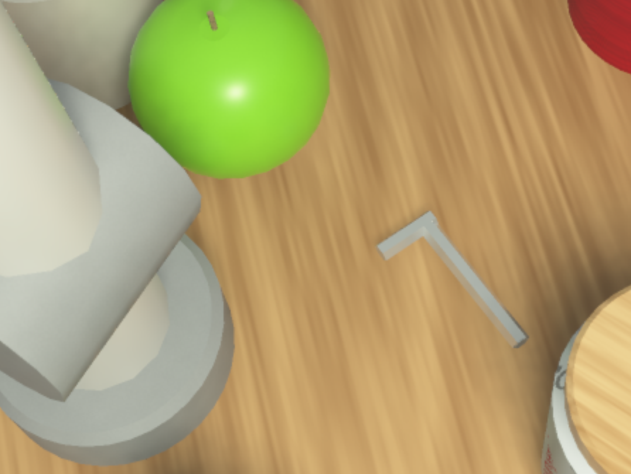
Looking through the camera, the hex key seen at (459, 269) is about 55.9 centimeters away.
Comparing the spot at pixel (188, 61) and the spot at pixel (45, 255), the smaller distance from the camera belongs to the spot at pixel (45, 255).
Looking through the camera, the spot at pixel (109, 412) is about 51.9 centimeters away.
The spot at pixel (36, 50) is at a depth of 56.6 centimeters.
Comparing how far the spot at pixel (61, 386) and the spot at pixel (85, 389) are from the camera, the farther is the spot at pixel (85, 389).
